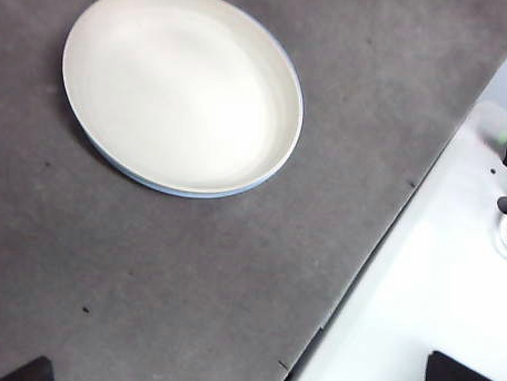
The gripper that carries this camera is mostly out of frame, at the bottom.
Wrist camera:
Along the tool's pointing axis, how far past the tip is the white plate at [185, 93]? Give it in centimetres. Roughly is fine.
37cm.

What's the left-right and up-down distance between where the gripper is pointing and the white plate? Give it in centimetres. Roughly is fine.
Left: 5cm; up: 4cm.

